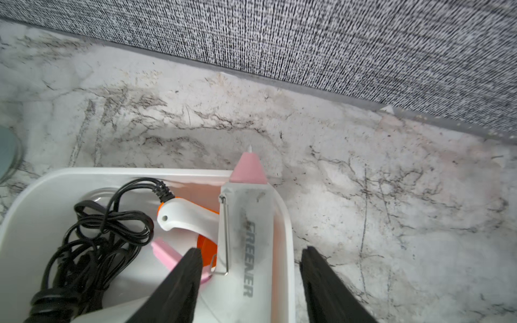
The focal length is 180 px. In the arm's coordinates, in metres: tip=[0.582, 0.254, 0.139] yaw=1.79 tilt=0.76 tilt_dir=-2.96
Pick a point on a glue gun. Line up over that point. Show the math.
Glue gun: at (245, 224)
Where the gripper would land: (251, 251)
Offset right in the picture ≈ -0.005 m
Offset up in the picture ≈ 0.016 m
Picture right, in the arm's axes = (cos(yaw), sin(yaw)) = (cos(1.79), sin(1.79)) = (-0.217, 0.976)
Picture up, in the arm's axes = (-sin(yaw), cos(yaw)) = (-0.976, -0.217)
Move = offset right × picture right + offset up × picture up = -0.005 × (-0.217, 0.976) + 0.016 × (-0.976, -0.217) = (-0.015, -0.008) m
Target = tip + move = (0.582, 0.254) + (-0.015, -0.008) = (0.567, 0.246) m
Length of the move = √((-0.015)² + (-0.008)²) = 0.017 m
Lined up to begin with (within 0.02 m)? 0.017 < 0.02, so yes
